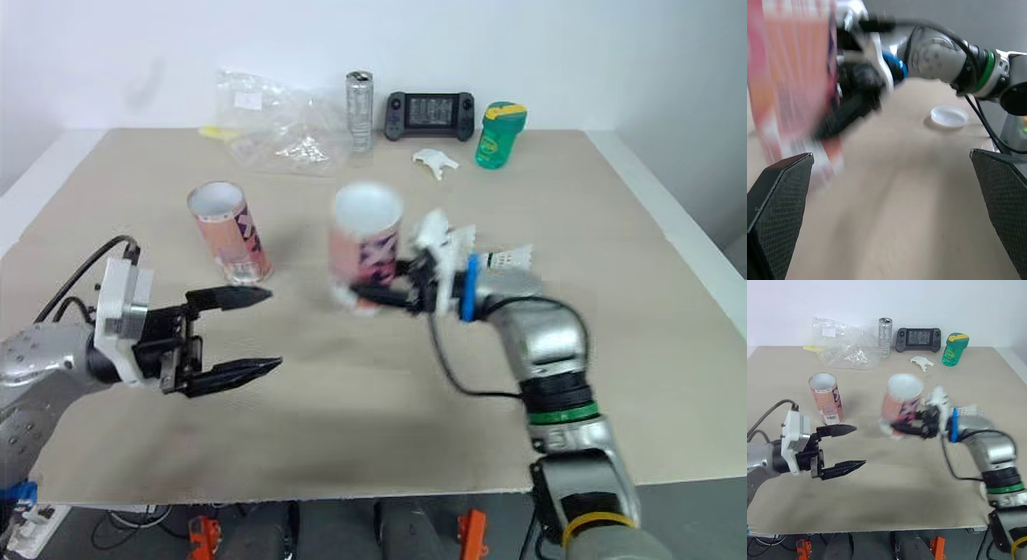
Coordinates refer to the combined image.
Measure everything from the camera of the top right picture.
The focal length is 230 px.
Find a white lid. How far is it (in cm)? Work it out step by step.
Pixel: (948, 116)
Edges: (931, 114), (968, 118)
Apparent size = sqrt((968 - 931)^2 + (118 - 114)^2) = 37 px
True size: about 6.5 cm
Depth = focal length * true size / apparent size = 230 * 6.5 / 37 = 40.4 cm
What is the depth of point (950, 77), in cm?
29.5
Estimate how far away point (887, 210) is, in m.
0.23
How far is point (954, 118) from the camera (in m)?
0.41
